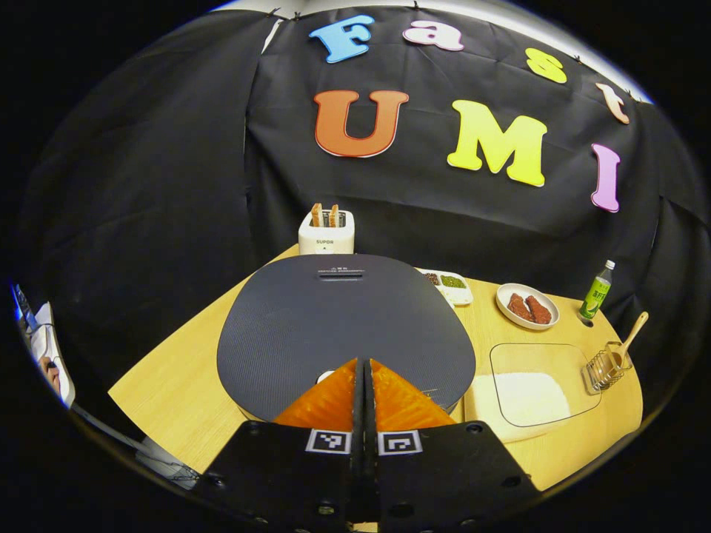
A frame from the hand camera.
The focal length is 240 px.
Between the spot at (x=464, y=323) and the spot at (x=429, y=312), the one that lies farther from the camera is the spot at (x=464, y=323).
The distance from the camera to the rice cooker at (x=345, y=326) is 183 mm.
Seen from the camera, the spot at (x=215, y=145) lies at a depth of 595 mm.
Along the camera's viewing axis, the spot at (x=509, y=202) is 626 mm out.
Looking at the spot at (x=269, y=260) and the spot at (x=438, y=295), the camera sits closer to the spot at (x=438, y=295).
